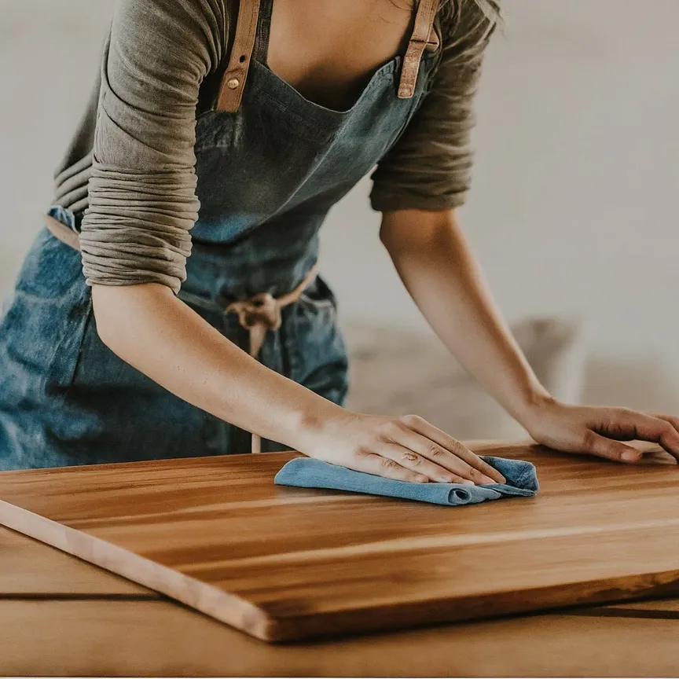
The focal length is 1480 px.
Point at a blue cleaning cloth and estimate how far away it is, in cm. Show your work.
Position in the image: (405, 489)
Opposite edges: (273, 479), (537, 486)
Size in the image = √((537 - 273)² + (486 - 479)²) = 264 px
Actual size ≈ 23.0 cm
Depth = focal length × actual size / size in the image = 1480 × 23.0 / 264 = 128.9 cm
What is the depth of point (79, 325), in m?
1.62
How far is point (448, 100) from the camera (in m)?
1.66
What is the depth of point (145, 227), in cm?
139.8
